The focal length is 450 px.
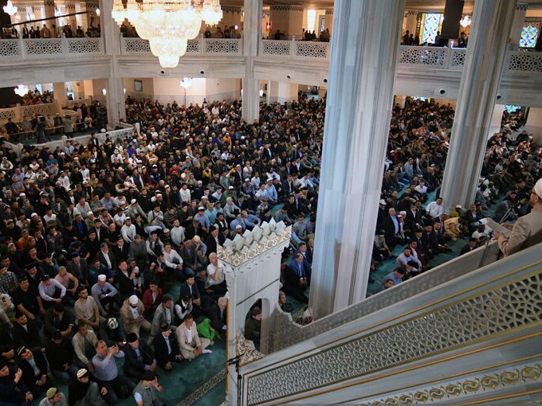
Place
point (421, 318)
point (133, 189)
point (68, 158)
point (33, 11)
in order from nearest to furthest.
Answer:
point (421, 318) < point (133, 189) < point (68, 158) < point (33, 11)

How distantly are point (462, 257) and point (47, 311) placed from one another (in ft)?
14.6

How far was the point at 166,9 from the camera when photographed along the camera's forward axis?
21.5 ft

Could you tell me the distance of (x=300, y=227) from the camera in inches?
289

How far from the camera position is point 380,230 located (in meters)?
7.85

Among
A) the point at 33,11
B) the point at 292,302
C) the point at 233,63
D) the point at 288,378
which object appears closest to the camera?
the point at 288,378

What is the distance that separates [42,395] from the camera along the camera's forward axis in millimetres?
4496

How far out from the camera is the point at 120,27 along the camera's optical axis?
14.6 meters

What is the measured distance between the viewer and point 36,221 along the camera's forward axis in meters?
6.53

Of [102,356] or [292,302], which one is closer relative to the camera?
[102,356]

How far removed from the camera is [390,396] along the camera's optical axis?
9.20 ft

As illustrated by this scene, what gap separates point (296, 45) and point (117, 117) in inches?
242

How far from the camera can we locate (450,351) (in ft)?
8.01

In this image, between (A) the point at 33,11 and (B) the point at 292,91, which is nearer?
(A) the point at 33,11

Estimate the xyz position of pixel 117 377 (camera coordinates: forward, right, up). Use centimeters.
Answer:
(455, -162, -182)

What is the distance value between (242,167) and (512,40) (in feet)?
36.0

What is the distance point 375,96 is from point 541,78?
7052 millimetres

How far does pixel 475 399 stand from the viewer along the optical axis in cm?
240

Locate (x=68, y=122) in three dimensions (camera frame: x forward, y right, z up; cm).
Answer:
(1428, -678, 270)

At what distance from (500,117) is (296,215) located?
38.0 ft

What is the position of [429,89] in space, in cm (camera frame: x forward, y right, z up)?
(1095, 372, 272)

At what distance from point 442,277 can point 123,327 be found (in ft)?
12.1

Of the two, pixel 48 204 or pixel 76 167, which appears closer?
pixel 48 204
